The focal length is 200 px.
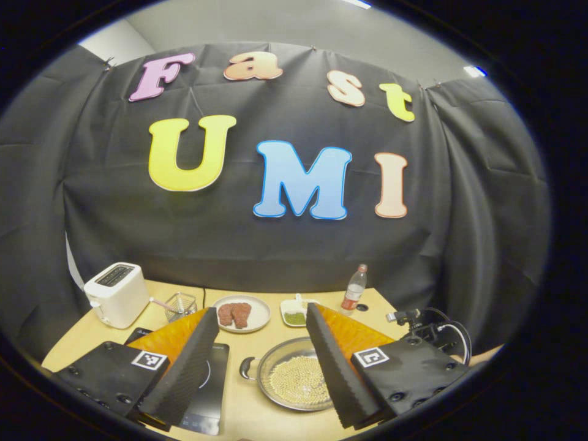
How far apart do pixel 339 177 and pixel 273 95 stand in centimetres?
46.6

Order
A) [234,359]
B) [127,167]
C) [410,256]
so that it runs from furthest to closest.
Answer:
[410,256] > [127,167] > [234,359]

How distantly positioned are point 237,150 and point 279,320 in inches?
28.55

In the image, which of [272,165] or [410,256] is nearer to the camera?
[272,165]

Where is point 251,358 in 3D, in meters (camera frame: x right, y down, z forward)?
(-0.090, 0.411, 0.385)

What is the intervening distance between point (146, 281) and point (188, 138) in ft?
2.47

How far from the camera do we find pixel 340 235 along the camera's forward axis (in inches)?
32.00

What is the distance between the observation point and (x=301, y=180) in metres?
0.73

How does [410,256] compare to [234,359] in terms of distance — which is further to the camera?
[410,256]

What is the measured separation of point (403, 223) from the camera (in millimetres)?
872

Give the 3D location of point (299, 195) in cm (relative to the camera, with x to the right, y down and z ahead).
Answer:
(2.4, -11.0, 74.1)

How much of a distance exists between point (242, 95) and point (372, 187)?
2.250ft

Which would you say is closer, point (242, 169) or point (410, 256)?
point (242, 169)

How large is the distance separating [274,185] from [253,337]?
0.61 metres

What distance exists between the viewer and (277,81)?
2.032 feet

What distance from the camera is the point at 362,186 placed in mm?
778

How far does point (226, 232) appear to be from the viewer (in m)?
0.72

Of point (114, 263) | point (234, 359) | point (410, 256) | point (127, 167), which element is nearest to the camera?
point (234, 359)

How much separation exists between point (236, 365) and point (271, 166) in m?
0.75

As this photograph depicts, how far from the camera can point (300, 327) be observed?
0.59 metres

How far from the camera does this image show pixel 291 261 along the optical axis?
80.1 centimetres

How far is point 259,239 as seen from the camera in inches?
29.47

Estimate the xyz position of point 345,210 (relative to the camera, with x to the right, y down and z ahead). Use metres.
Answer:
(0.213, -0.047, 0.791)
